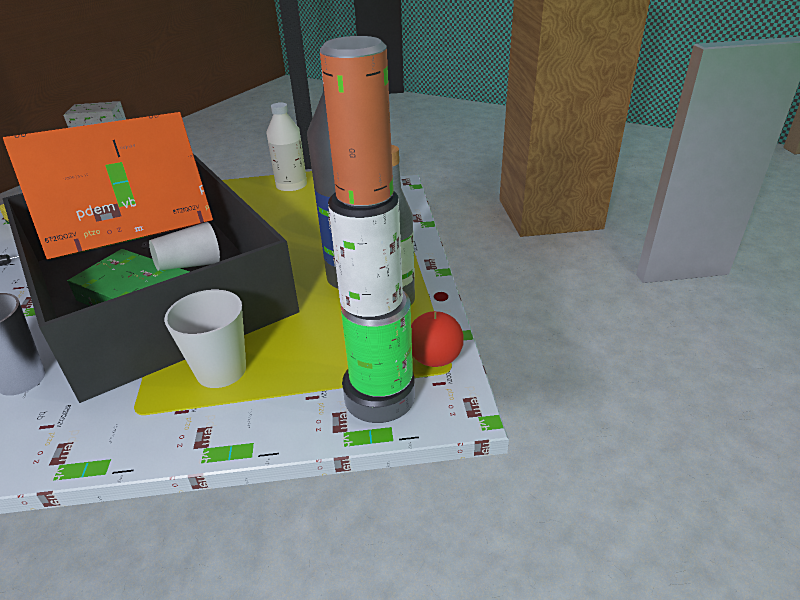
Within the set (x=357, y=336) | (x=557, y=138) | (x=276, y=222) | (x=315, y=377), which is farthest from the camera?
(x=557, y=138)

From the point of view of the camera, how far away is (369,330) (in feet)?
1.924

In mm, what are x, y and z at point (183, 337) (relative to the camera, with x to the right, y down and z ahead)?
(-246, 43, 655)

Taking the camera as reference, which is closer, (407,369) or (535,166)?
(407,369)

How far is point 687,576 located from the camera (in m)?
1.217

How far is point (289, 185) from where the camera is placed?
115.4 centimetres

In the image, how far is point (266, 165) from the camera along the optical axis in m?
3.033

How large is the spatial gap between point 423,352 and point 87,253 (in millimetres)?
649

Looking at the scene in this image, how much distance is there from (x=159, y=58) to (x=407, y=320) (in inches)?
137.60

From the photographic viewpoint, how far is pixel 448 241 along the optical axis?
2.346m

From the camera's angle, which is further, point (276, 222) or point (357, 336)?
point (276, 222)

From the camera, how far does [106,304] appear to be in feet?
2.186

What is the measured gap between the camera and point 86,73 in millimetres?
3084

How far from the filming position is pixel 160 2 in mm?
3342

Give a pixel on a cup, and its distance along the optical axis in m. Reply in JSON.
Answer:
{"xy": [185, 248], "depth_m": 0.852}

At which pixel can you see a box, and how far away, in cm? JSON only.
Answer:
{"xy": [108, 182], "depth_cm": 80.2}

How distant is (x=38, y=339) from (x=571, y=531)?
44.41 inches

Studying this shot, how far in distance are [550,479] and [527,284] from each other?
0.835 meters

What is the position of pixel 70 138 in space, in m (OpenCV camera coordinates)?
(-0.444, -0.218, 0.777)
